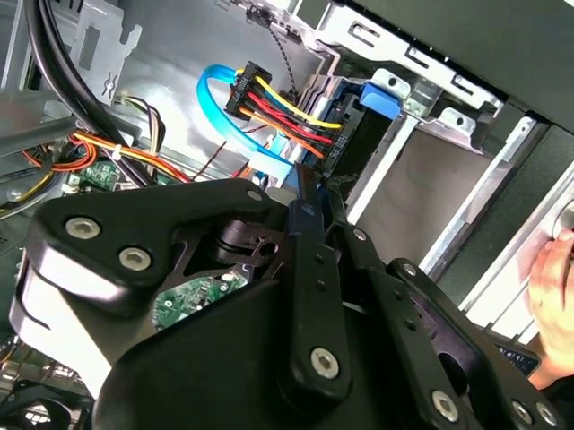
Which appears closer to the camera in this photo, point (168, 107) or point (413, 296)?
point (413, 296)

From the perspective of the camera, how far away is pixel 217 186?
10.6 cm

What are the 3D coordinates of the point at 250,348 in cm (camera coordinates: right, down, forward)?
(-0.7, 2.6, 6.8)

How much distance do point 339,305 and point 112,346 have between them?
0.047 m

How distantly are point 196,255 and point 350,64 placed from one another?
11.7cm

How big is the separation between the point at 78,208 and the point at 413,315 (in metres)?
0.080

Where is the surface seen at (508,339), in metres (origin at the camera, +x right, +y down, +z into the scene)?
(0.258, 0.147, 0.408)

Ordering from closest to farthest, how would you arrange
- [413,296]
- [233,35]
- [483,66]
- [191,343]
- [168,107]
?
1. [191,343]
2. [413,296]
3. [483,66]
4. [233,35]
5. [168,107]

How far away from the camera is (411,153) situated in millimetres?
282

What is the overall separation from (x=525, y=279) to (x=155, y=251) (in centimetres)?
42.3

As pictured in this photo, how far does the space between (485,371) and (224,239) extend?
7.7cm

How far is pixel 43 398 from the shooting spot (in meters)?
0.316

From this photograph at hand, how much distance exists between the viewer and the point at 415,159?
0.881ft

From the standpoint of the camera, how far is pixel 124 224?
7.6 cm

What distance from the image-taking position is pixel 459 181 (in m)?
0.200

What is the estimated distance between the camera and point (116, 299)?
0.216 ft

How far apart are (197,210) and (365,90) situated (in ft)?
0.317

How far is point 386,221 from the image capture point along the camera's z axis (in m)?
0.279

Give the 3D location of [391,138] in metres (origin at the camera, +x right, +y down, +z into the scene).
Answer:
(0.049, -0.035, 0.164)

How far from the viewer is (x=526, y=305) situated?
0.391 m

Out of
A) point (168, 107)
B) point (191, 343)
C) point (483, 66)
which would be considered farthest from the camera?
point (168, 107)

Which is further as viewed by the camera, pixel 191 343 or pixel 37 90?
pixel 37 90

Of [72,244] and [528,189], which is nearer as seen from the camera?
[72,244]
